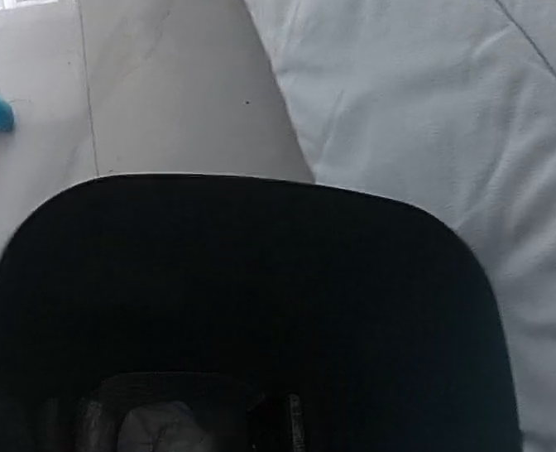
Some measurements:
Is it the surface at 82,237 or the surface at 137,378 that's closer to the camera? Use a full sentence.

Checking the surface at 82,237 against the surface at 137,378, the one with less depth is the surface at 82,237.

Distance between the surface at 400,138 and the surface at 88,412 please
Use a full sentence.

The Euclidean distance from the surface at 400,138 to the surface at 88,412 measures 30.7 cm.

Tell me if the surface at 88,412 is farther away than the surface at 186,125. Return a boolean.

false

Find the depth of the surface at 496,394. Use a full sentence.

In this image, the depth of the surface at 496,394 is roughly 21.4 cm.

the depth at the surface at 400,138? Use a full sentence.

Judging by eye, the surface at 400,138 is 26.5 cm from the camera.

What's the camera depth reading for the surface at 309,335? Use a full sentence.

Judging by eye, the surface at 309,335 is 33.8 cm from the camera.

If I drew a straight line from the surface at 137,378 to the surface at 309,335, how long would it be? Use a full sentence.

The vector from the surface at 137,378 to the surface at 309,335 has a length of 15.3 cm.

